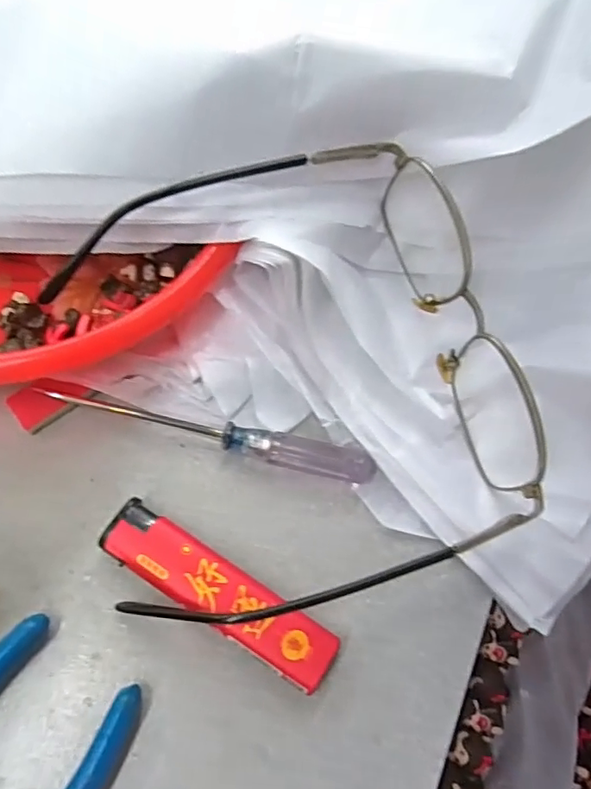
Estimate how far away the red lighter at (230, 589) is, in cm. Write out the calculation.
Edge pixels: (112, 519), (329, 669)
True size across the view ≈ 8.2 cm
Apparent size = √((329 − 112)² + (669 − 519)²) = 264 px
Focal length ≈ 550 px
Depth = focal length × true size ÷ apparent size = 550 × 8.2 ÷ 264 = 17.1 cm
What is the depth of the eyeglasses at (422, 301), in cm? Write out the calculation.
Edge pixels: (114, 609), (543, 501)
True size across the view ≈ 14.3 cm
Apparent size = √((543 − 114)² + (609 − 501)²) = 442 px
Depth = focal length × true size ÷ apparent size = 550 × 14.3 ÷ 442 = 17.8 cm
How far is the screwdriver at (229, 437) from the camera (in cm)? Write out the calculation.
Edge pixels: (36, 392), (374, 463)
True size across the view ≈ 12.0 cm
Apparent size = √((374 − 36)² + (463 − 392)²) = 345 px
Depth = focal length × true size ÷ apparent size = 550 × 12.0 ÷ 345 = 19.1 cm
